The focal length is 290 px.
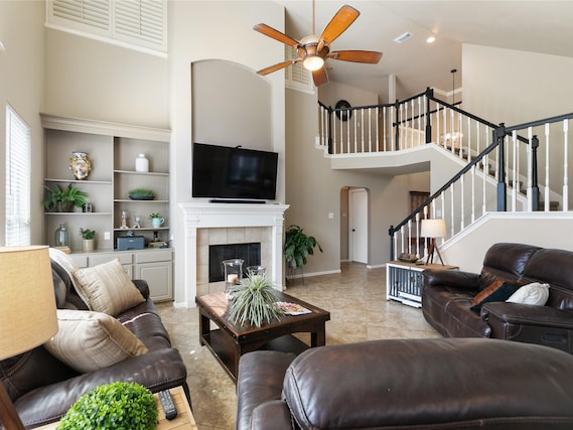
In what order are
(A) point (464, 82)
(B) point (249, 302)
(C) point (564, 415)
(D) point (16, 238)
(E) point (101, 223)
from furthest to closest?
(A) point (464, 82) > (E) point (101, 223) > (D) point (16, 238) > (B) point (249, 302) > (C) point (564, 415)

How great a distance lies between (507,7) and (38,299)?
19.2 ft

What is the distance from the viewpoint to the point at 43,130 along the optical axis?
3.66 meters

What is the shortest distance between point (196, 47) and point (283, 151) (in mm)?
1952

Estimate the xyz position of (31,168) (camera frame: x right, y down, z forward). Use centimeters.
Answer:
(-281, -51, 317)

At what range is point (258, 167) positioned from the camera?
14.6 feet

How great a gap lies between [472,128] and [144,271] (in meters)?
6.23

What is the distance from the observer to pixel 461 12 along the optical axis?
4526 millimetres

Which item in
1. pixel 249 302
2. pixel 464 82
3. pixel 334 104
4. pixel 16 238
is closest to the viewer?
pixel 249 302

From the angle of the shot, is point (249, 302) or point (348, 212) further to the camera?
point (348, 212)

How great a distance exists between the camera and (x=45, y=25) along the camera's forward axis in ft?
11.9

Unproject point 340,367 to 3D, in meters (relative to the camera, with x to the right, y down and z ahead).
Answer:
(0.11, 0.30, 0.58)

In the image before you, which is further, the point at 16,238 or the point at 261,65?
the point at 261,65

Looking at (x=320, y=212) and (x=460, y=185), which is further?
(x=320, y=212)

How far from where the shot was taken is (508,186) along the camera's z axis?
451 cm

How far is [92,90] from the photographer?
400 centimetres

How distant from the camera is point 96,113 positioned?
13.2 ft

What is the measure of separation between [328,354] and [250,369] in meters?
0.79

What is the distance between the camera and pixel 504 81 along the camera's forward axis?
539 centimetres

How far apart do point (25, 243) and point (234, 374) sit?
2.68 metres

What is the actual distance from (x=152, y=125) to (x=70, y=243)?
6.51ft

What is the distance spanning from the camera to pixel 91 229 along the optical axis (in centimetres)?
399

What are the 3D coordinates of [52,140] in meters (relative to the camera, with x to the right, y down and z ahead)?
(-3.10, -0.99, 3.81)
